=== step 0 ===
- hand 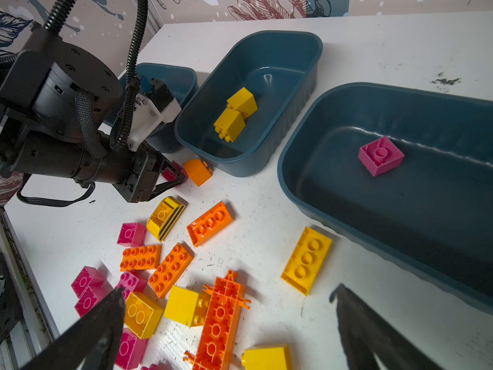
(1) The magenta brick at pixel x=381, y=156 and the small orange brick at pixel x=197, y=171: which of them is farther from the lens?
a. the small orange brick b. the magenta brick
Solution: a
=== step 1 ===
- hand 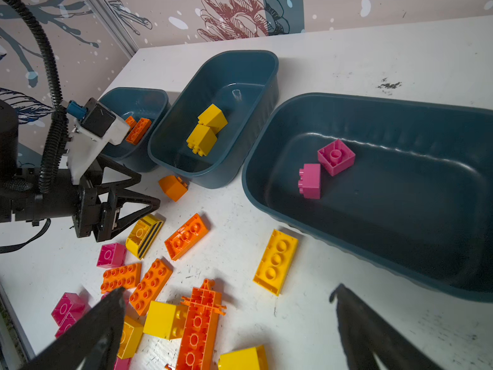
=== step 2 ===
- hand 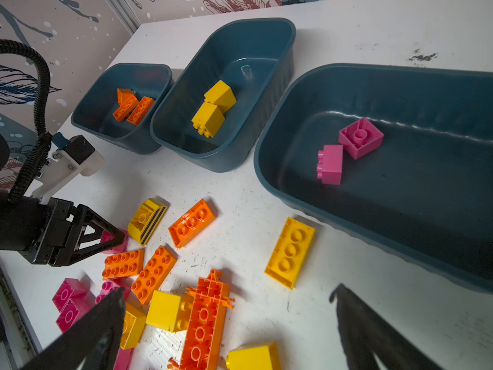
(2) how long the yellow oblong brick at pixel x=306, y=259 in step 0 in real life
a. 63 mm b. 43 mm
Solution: a
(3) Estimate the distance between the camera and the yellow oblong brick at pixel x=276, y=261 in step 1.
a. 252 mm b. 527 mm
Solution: a
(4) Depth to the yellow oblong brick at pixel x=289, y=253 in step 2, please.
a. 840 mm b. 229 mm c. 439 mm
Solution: b
